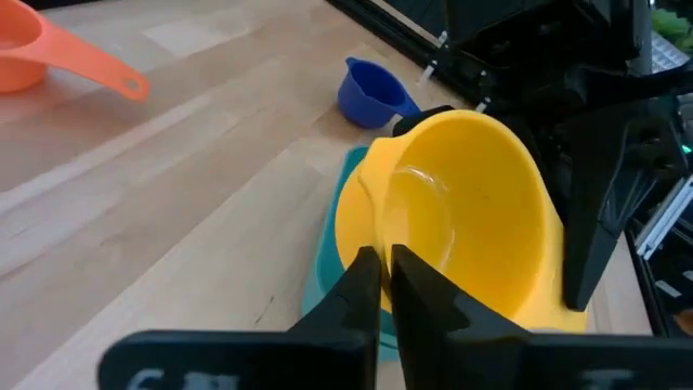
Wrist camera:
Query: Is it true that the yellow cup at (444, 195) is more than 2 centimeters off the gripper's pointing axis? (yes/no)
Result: Yes.
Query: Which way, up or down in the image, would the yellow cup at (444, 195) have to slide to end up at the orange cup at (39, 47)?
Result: Up.
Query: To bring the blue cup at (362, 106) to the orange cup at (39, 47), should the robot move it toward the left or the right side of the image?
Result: Left.
